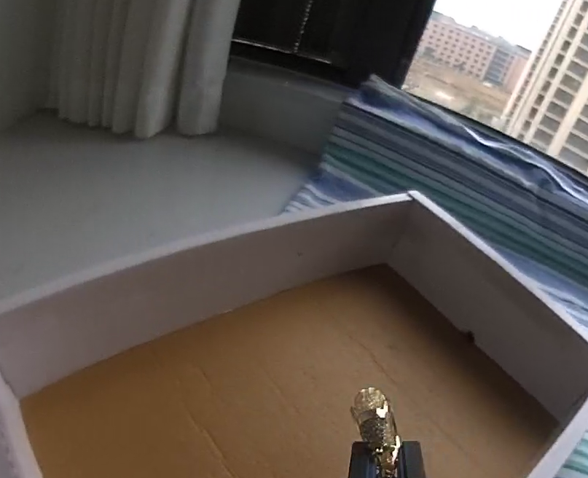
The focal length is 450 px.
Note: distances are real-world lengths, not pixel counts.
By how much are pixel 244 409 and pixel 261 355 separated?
62 mm

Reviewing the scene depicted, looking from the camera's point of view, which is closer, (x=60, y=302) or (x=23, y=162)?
(x=60, y=302)

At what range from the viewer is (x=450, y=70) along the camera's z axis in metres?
0.792

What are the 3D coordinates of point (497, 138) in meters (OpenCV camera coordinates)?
(0.348, -0.193, 0.736)

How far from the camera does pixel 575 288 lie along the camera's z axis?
24.97 inches

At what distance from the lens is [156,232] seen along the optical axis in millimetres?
542

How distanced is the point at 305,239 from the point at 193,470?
241 mm

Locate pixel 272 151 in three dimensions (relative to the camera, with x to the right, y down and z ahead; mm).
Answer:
(-41, -153, 781)

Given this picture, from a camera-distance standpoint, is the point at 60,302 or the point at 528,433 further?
the point at 528,433

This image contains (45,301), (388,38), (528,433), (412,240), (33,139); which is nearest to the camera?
(45,301)

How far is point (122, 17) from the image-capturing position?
64.9 cm

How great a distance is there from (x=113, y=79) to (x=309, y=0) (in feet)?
1.264

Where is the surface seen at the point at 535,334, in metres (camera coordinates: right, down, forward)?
(0.246, 0.091, 0.405)

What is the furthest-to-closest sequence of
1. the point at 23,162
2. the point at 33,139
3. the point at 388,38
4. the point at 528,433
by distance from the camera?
the point at 388,38 → the point at 33,139 → the point at 23,162 → the point at 528,433

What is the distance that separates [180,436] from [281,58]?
734 mm

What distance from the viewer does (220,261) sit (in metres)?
0.393

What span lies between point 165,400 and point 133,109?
549 millimetres

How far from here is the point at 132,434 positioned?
313 mm

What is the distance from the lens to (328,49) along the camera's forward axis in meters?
0.836

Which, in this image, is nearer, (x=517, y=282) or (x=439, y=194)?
(x=517, y=282)

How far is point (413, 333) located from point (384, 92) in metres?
0.450

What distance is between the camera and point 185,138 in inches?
30.50

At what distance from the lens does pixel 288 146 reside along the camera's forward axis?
80.4cm
